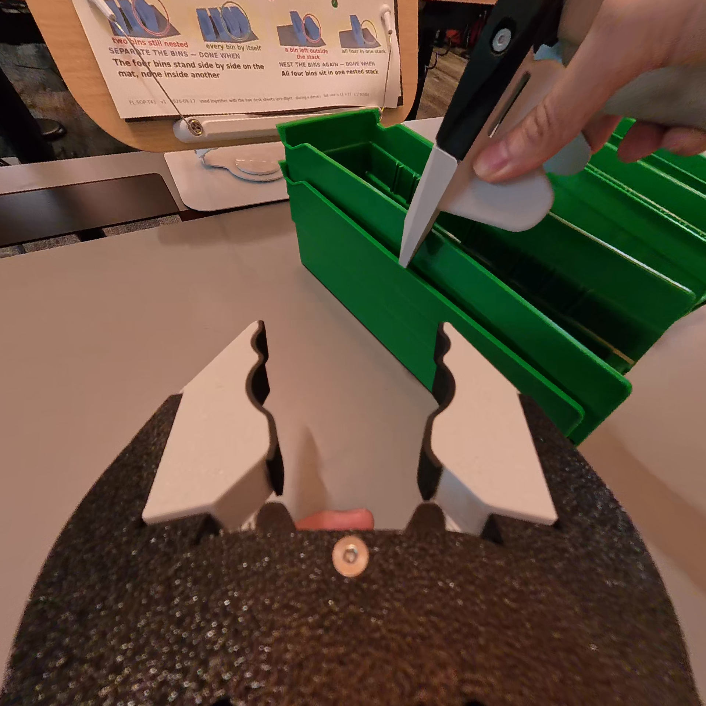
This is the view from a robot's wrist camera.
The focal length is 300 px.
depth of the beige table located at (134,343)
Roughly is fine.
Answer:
Estimated at 10 in.
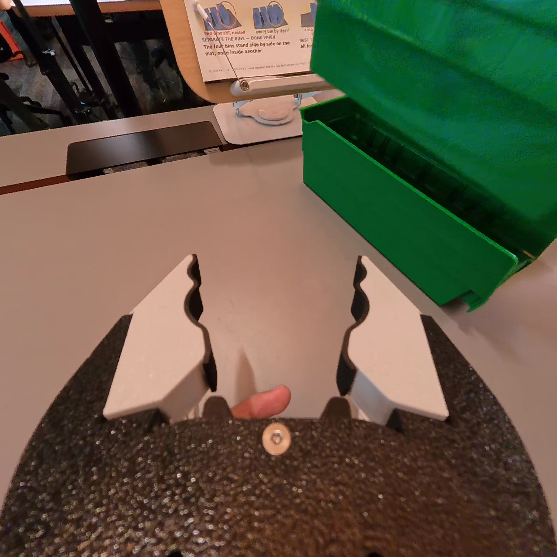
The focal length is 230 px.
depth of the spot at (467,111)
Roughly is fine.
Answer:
Estimated at 6 in.
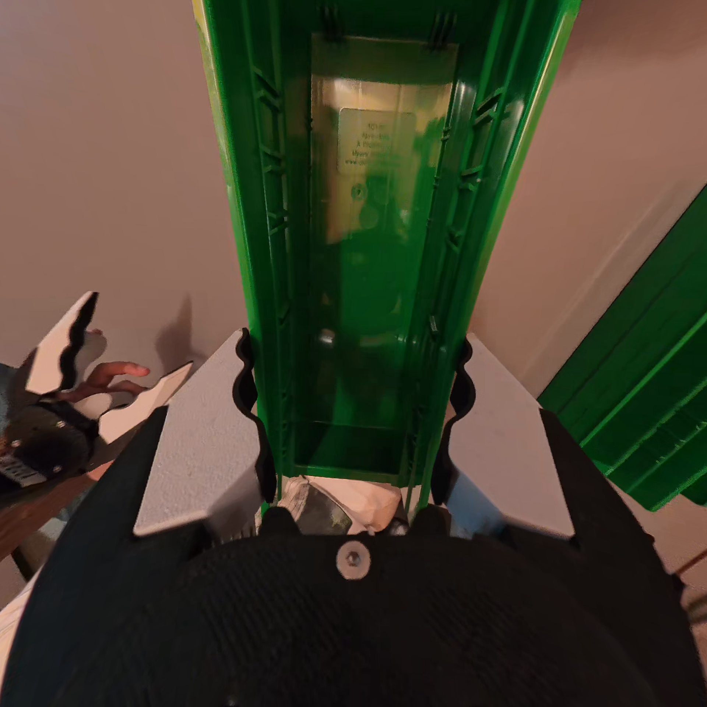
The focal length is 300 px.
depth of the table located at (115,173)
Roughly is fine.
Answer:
Estimated at 13 in.
